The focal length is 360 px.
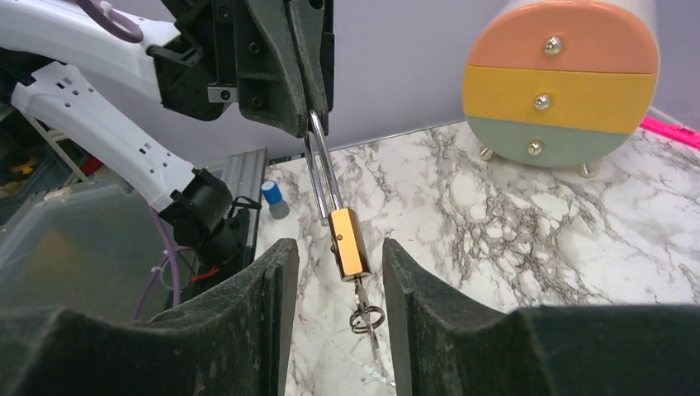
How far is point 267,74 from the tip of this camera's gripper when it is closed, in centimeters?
10.9

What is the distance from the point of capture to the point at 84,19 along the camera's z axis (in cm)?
31.3

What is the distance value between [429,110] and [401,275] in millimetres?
716

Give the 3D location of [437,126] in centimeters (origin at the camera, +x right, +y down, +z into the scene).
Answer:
(17.5, -15.1, 73.6)

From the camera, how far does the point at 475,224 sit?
20.53 inches

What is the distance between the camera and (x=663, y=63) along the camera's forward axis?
614mm

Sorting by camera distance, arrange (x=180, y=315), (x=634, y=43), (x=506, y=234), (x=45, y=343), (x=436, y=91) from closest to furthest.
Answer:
(x=45, y=343) → (x=180, y=315) → (x=634, y=43) → (x=506, y=234) → (x=436, y=91)

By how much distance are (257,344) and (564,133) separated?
53.6cm

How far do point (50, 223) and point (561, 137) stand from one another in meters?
0.970

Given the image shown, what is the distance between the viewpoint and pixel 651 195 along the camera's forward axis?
1.635 ft

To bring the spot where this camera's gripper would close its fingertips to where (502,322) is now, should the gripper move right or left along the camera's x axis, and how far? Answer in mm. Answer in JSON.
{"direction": "right", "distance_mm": 20}

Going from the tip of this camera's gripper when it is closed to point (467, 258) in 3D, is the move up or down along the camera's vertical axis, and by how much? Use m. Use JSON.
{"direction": "down", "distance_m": 0.060}

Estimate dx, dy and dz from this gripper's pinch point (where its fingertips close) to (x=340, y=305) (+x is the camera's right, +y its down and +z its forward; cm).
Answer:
(-1.0, 11.9, 31.9)

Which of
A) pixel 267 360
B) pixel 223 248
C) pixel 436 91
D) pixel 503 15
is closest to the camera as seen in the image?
pixel 267 360

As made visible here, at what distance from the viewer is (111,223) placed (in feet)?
2.294

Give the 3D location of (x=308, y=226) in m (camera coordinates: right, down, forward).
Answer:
(-0.071, 0.043, 0.589)

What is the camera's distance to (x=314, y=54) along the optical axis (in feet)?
0.568

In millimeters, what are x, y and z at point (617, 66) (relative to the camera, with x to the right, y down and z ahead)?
(313, -158, 418)

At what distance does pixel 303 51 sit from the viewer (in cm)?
17.2

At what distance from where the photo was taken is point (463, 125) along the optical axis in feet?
2.323

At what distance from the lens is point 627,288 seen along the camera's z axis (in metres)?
0.408

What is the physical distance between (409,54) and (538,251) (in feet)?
1.410

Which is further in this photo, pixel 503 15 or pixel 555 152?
pixel 555 152

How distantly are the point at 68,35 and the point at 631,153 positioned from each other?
2.443 ft

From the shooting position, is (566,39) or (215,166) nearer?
(566,39)

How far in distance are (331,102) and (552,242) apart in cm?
39.1

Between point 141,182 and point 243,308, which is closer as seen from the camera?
point 243,308
